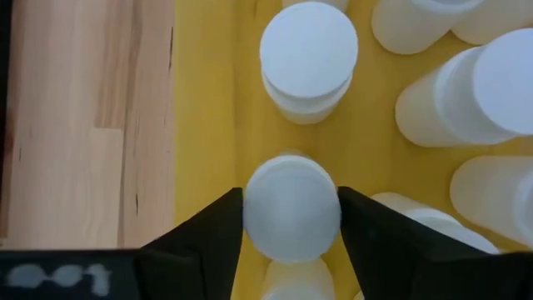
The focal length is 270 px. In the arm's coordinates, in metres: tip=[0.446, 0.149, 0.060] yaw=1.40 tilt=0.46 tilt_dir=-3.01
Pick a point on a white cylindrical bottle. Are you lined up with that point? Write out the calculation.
White cylindrical bottle: at (308, 55)
Going straight down, the gripper lands at: (293, 199)
Offset right in the picture ≈ 0.007 m
Offset up in the picture ≈ 0.053 m
Picture right, in the arm's axes = (cos(yaw), sin(yaw)) = (cos(1.40), sin(1.40)) = (0.170, 0.985)
Picture up, in the arm's axes = (-sin(yaw), cos(yaw)) = (-0.985, 0.170)
Move = offset right · picture right + offset up · picture up = 0.007 · (0.170, 0.985) + 0.053 · (-0.985, 0.170) = (-0.051, 0.016) m
New position = tip + move = (0.446, 0.149) + (-0.051, 0.016) = (0.395, 0.165) m
Length of the move = √((-0.051)² + 0.016²) = 0.053 m
Lined up (within 0.02 m)? 0.053 ≥ 0.02, so no
